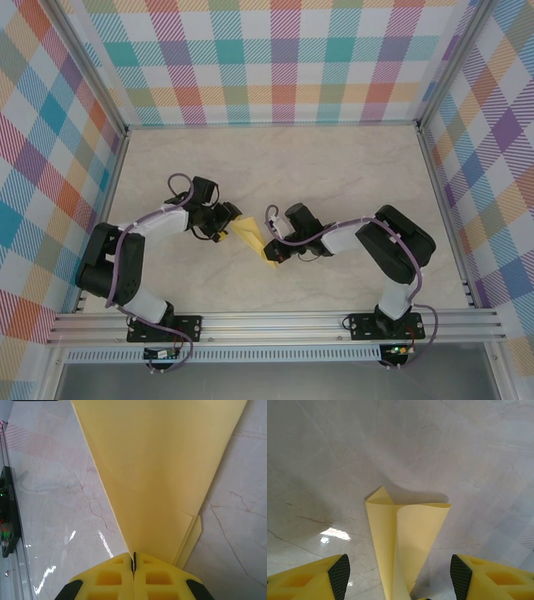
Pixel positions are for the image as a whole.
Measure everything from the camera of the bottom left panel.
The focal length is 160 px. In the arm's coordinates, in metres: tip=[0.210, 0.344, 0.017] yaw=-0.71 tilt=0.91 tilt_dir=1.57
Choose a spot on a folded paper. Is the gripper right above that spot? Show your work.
Folded paper: at (163, 475)
Going straight down, the gripper lands at: (143, 560)
Gap right in the picture ~ 0.019 m
Gap up in the picture ~ 0.048 m
Picture right, in the arm's axes = (cos(yaw), sin(yaw)) = (cos(-0.71), sin(-0.71)) = (0.758, -0.652)
Picture up, in the arm's axes = (-sin(yaw), cos(yaw)) = (0.652, 0.758)
Move = gap right * picture right + gap up * picture up = 0.019 * (0.758, -0.652) + 0.048 * (0.652, 0.758) = (0.046, 0.024) m
Goal = tip + move = (0.210, 0.344) + (0.046, 0.024) = (0.256, 0.368) m
Distance to move = sqrt(0.046**2 + 0.024**2) = 0.052 m
Lined up (within 0.02 m)? 0.052 >= 0.02, so no
